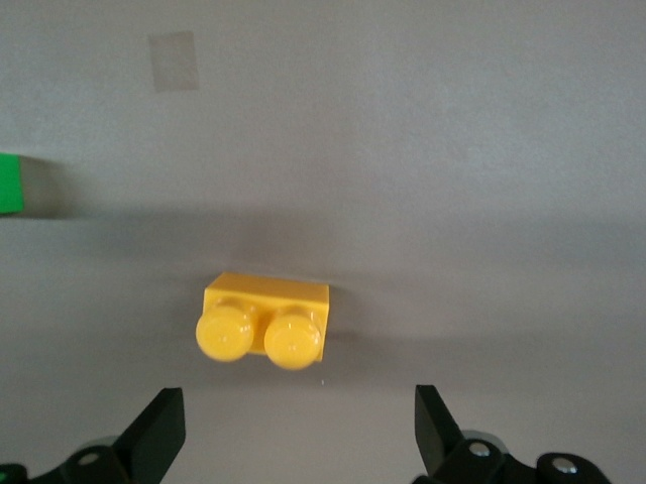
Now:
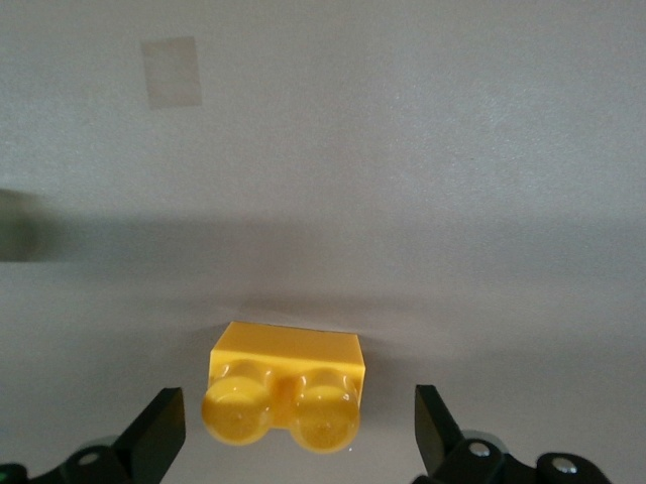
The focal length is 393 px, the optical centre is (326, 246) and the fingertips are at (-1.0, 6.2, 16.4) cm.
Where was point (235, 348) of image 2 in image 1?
[225, 288]
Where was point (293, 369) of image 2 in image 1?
[271, 304]
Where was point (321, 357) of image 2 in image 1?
[294, 297]
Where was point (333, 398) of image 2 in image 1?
[301, 326]
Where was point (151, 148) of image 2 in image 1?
[157, 125]
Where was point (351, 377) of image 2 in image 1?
[317, 312]
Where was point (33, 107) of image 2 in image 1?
[59, 89]
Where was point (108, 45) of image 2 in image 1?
[120, 38]
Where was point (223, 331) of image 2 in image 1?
[216, 277]
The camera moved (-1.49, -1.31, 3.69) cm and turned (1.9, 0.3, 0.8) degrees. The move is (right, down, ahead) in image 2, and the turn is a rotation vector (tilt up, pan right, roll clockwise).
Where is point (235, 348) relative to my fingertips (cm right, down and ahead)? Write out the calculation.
In image 1: (225, 288)
Lens distortion: small
With the camera's turn undone = (225, 288) rotated by (-1.9, -0.3, -0.8) degrees = (223, 303)
Disparity in y = 303 - 348 = -45 px
Pixels from centre = 303 - 246 = 57 px
Depth = (focal length * move down - pixels from centre * move ahead) / disparity = (393 * (-1.31) - 57 * 3.69) / (-45) = (-514.83 - 210.33) / (-45) = -725.16 / (-45) = 16.1 cm
Right of the camera = (x - centre x) * depth / focal length = (235 - 326) * 16.1 / 393 = -3.7 cm
Down from the camera = (y - centre y) * depth / focal length = (348 - 246) * 16.1 / 393 = 4.2 cm
From the fingertips = (right, down, depth) - fingertips = (-3.7, 4.2, 16.1) - (-1.0, 6.2, 16.4) = (-2.7, -2.0, -0.3) cm
Is that point where the fingertips would close? no
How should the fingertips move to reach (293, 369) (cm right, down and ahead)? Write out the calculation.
In image 1: (271, 304)
Lens distortion: small
With the camera's turn undone = (271, 304) rotated by (-1.9, -0.3, -0.8) degrees = (270, 318)
Disparity in y = 318 - 369 = -51 px
Pixels from centre = 318 - 246 = 72 px
Depth = (focal length * move down - pixels from centre * move ahead) / disparity = (393 * (-1.31) - 72 * 3.69) / (-51) = (-514.83 - 265.68) / (-51) = -780.51 / (-51) = 15.3 cm
Right of the camera = (x - centre x) * depth / focal length = (293 - 326) * 15.3 / 393 = -1.3 cm
Down from the camera = (y - centre y) * depth / focal length = (369 - 246) * 15.3 / 393 = 4.8 cm
From the fingertips = (right, down, depth) - fingertips = (-1.3, 4.8, 15.3) - (-1.0, 6.2, 16.4) = (-0.3, -1.4, -1.1) cm
Is that point where the fingertips would close? maybe
